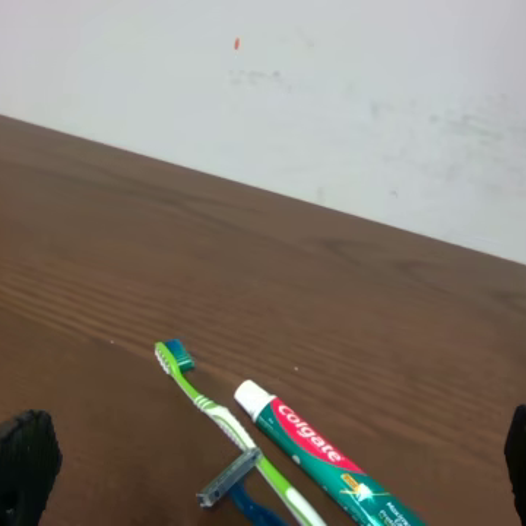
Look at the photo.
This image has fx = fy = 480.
[request] Is the small blue-grey razor at (233,478) sitting left or right of the fingertips? Reply in plain English.
[reply] From what I can see, left.
[request] Is the green-and-blue plastic toothbrush at (209,402) leftwards compared to the claw? Answer yes or no.
[reply] yes
[request] What vertical jog, in the tool frame, puts the fingertips in line with the small blue-grey razor at (233,478)? Reply in plain English.
[reply] Looks like 14.3cm down.
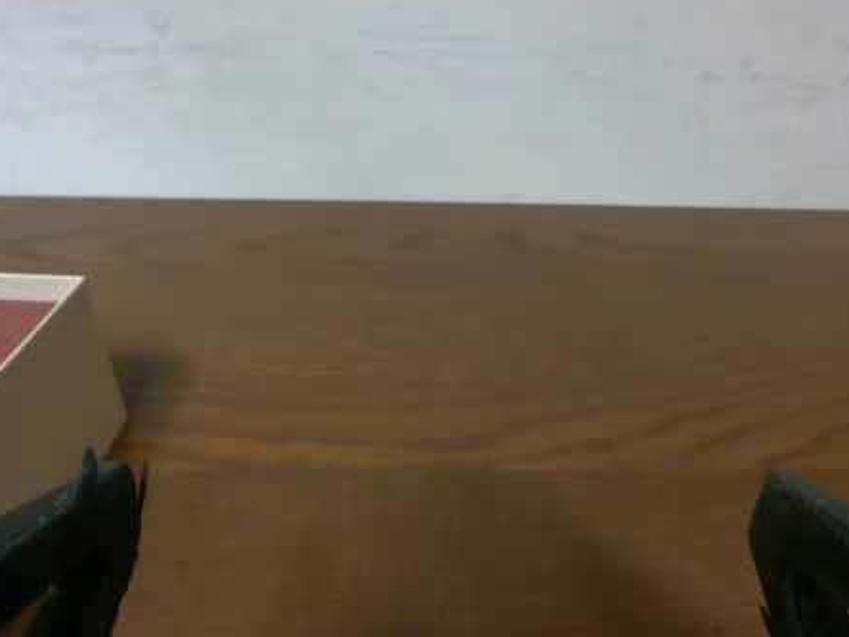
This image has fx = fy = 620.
[request] Is the container at (10,425) sitting left or right of the fingertips? Reply in plain English.
[reply] From what I can see, left.
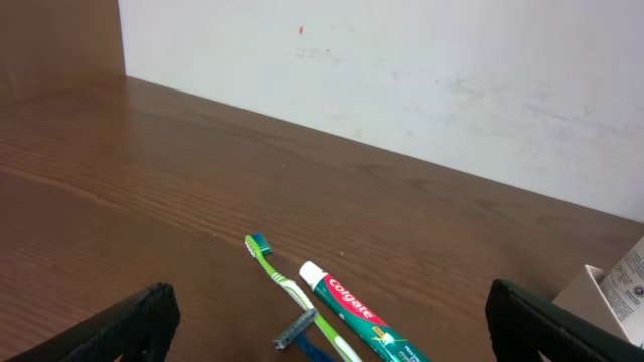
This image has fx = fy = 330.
[request] Is the toothpaste tube at (357,312) sitting left or right of the fingertips? Reply in plain English.
[reply] From what I can see, right.
